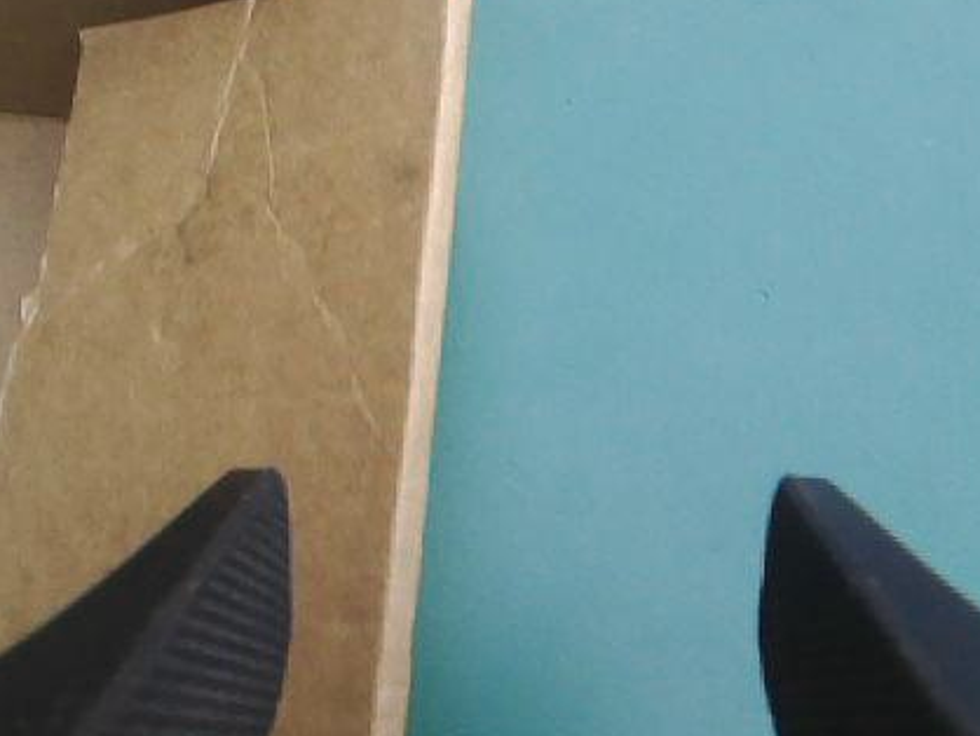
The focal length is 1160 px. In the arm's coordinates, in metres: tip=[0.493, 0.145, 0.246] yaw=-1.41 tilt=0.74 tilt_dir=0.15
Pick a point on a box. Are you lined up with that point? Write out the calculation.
Box: pixel (31, 83)
Going straight down, the gripper lands at: (504, 642)
Offset right in the picture: about -0.114 m
Offset up in the picture: about 0.119 m
Picture right, in the arm's axes = (cos(yaw), sin(yaw)) = (cos(-1.41), sin(-1.41)) = (0.160, -0.987)
Picture up, in the arm's axes = (-sin(yaw), cos(yaw)) = (0.987, 0.160)
Move = offset right * picture right + offset up * picture up = -0.114 * (0.160, -0.987) + 0.119 * (0.987, 0.160) = (0.099, 0.132) m
Target = tip + move = (0.493, 0.145) + (0.099, 0.132) = (0.592, 0.277) m
Distance to move = sqrt(0.099^2 + 0.132^2) = 0.165 m
Lined up (within 0.02 m)? 0.165 >= 0.02, so no
